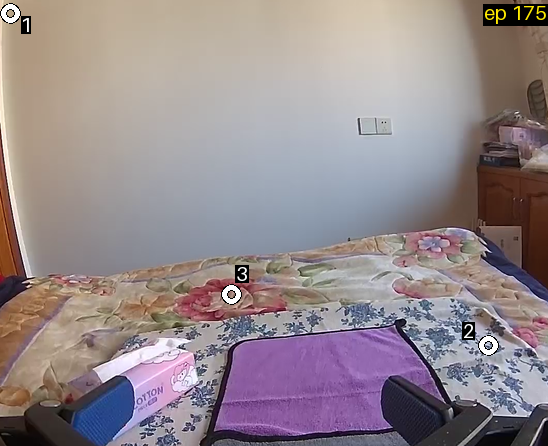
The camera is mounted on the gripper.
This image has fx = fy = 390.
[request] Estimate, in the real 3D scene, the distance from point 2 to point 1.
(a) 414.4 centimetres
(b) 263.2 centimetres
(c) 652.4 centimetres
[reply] (b) 263.2 centimetres
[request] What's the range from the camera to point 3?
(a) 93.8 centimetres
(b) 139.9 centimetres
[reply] (a) 93.8 centimetres
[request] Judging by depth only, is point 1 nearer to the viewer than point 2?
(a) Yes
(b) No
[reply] (b) No
